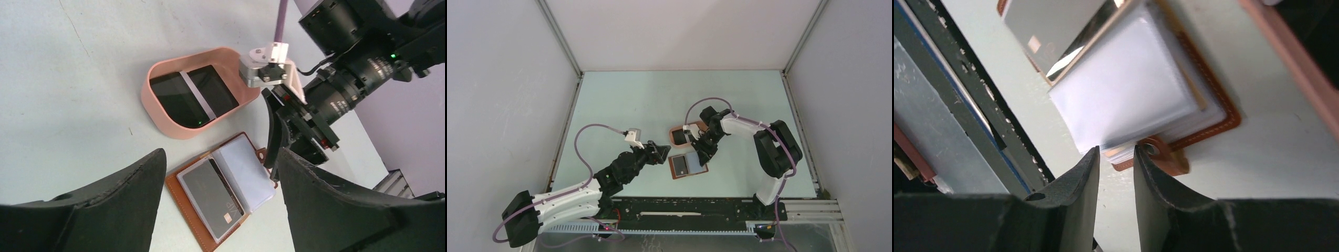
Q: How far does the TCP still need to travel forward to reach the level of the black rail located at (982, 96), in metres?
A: 0.10
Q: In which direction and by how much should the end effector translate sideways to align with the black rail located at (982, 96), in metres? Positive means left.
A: 0.15
